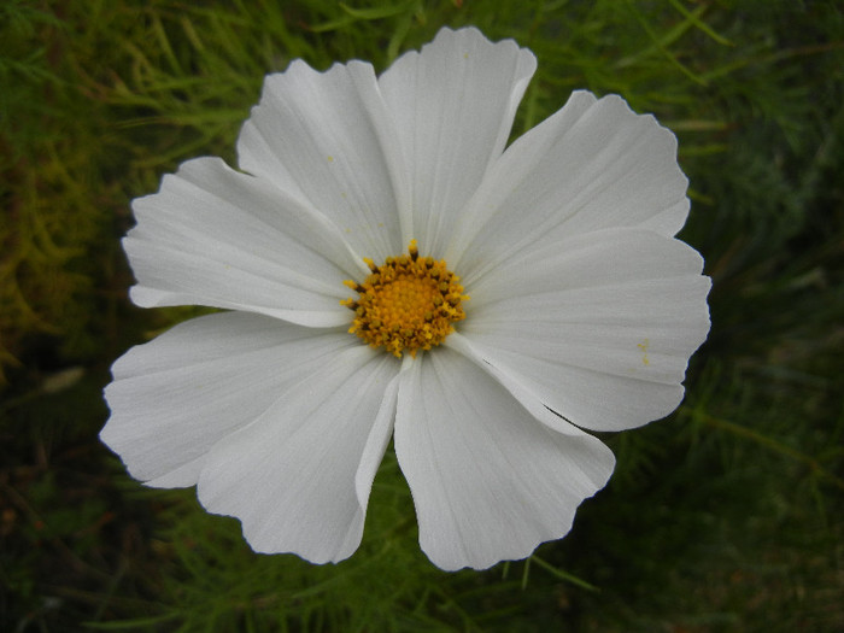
### What depth would a depth sensor at the camera report for the white flower at (482, 371)? Don't use digits.
One hundred nineteen millimetres

### Tell me the distance from the camera to the white petal at (204, 387). Don't use digits.
One hundred twenty-two millimetres

### Tell me the distance from the viewpoint to the yellow disc florets at (406, 303). Don't use digits.
One hundred twenty-four millimetres

### The spot at (473, 283) — depth? Don't use digits.
One hundred twenty-six millimetres

### What depth would a depth sensor at the camera report for the spot at (639, 369)? Don't use digits.
One hundred eleven millimetres

### I'd like the distance from the camera to the spot at (335, 317). Don't use digits.
One hundred twenty-six millimetres

### What depth does the camera see the spot at (345, 159) at? Don't use digits.
One hundred twenty-eight millimetres

### What's the straight distance from the yellow disc florets at (406, 303) over to the white petal at (204, 387)? Don't use digits.
Twenty-five millimetres

